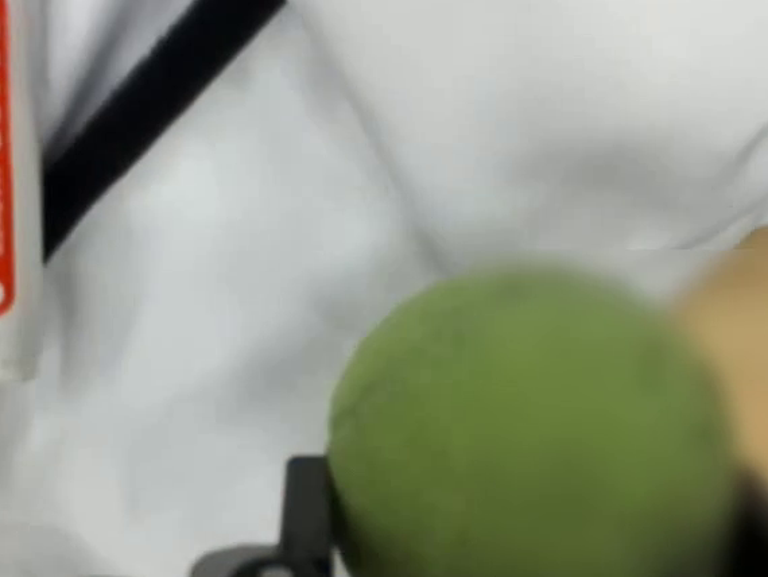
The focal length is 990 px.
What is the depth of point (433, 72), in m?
0.17
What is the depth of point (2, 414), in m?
0.21
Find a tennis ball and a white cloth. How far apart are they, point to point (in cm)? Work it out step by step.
Tennis ball: pixel (527, 421), depth ≈ 13.9 cm
White cloth: pixel (593, 97), depth ≈ 17.8 cm
Offset across the image ≈ 6.1 cm
Depth offset = 17.8 − 13.9 = 3.9 cm
Straight-line distance = √(offset across the image² + depth offset²) = √(6.1² + 3.9²) = 7.2 cm
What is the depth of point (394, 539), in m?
0.14
